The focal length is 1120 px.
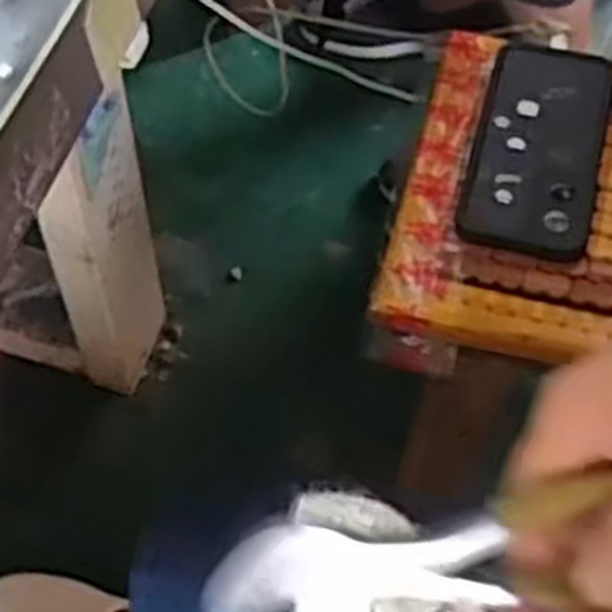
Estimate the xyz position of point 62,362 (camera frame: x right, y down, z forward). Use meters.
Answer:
(-0.240, 0.054, 1.101)

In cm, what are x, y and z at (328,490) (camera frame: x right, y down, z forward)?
(1.0, 8.0, 49.7)

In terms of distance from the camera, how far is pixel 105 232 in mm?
905

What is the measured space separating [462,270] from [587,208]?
3.53 inches

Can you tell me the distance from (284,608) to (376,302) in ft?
1.097

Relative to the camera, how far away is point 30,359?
110.8 cm

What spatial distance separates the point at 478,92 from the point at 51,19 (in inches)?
15.00

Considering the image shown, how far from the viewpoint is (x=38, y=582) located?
1003mm

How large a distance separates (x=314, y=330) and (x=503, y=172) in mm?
568

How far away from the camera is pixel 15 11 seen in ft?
1.490

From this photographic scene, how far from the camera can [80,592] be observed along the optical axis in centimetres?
100.9

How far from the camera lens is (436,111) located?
755mm

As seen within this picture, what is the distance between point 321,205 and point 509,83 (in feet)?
1.843

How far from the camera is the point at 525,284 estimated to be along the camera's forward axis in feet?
2.226

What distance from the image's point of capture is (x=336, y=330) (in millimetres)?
1255

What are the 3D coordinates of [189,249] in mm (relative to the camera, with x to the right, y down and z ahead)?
(-132, -65, 1267)

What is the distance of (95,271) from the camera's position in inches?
36.44
